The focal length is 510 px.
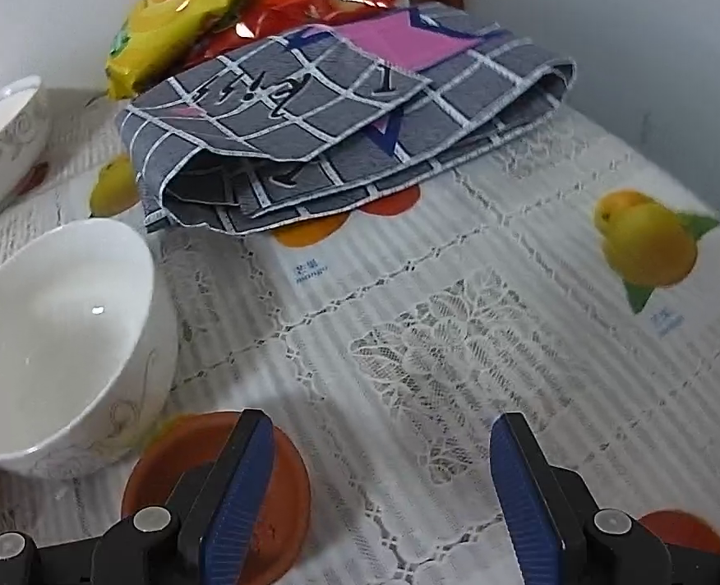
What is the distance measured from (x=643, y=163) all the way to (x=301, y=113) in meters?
0.208

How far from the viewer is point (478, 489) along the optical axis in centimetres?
16.8

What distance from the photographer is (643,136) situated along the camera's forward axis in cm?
39.4

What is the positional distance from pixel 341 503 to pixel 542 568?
0.115 m

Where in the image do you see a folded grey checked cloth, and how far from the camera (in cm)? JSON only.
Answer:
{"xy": [340, 130], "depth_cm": 27.3}

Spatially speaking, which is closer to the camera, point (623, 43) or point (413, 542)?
point (413, 542)

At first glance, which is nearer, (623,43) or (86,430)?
(86,430)

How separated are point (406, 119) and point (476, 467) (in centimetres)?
19.7

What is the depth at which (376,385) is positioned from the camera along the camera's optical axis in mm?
204

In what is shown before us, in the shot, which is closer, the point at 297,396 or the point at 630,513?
the point at 630,513

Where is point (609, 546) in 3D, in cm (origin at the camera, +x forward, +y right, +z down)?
(6.6, 3.9, 4.0)

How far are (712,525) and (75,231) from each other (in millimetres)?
300

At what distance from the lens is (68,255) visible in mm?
221

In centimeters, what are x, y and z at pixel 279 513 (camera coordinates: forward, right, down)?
(15.3, -2.7, 7.2)

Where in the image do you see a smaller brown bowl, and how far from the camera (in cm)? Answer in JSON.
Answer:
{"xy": [283, 499], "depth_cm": 15.5}

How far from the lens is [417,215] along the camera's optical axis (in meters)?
0.260

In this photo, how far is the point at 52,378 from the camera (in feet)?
0.754

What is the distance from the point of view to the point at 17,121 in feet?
1.080

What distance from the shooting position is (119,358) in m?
0.232

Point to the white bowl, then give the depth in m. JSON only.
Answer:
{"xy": [61, 343], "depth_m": 0.237}
